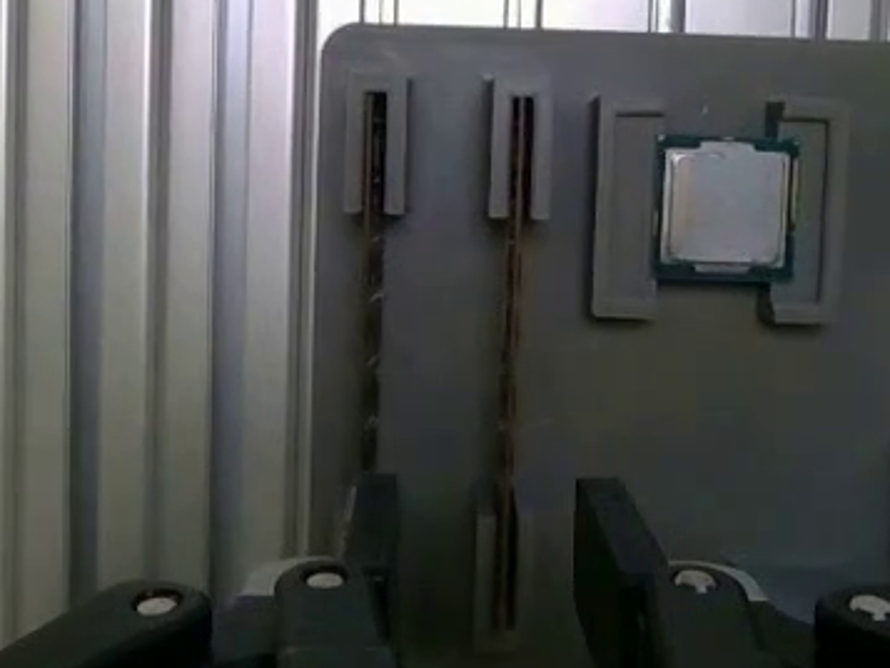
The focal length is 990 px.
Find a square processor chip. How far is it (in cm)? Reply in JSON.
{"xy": [724, 218], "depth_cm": 25.1}
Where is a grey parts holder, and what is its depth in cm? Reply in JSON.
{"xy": [751, 410], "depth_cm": 26.6}
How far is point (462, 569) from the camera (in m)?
0.266
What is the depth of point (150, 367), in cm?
27.2
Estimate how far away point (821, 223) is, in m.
0.254
